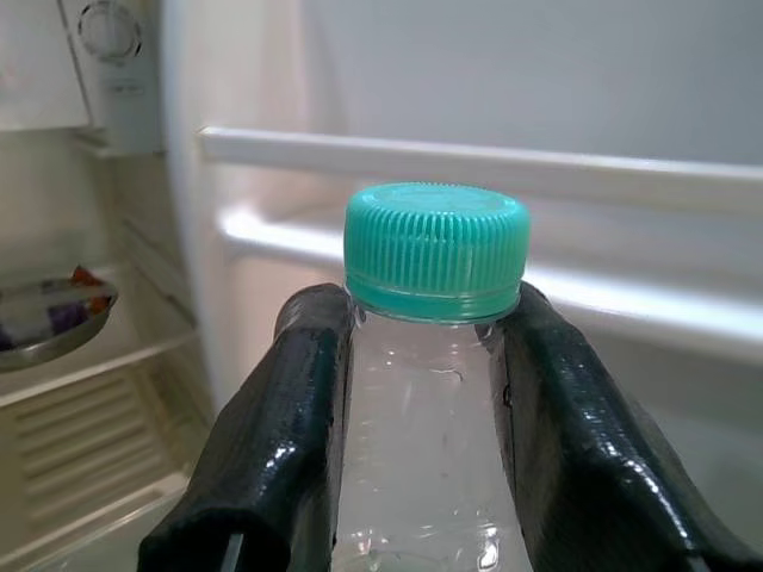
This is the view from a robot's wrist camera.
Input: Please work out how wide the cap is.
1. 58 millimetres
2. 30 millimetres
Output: 2
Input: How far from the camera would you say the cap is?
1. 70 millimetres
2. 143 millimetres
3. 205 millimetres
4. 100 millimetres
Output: 1
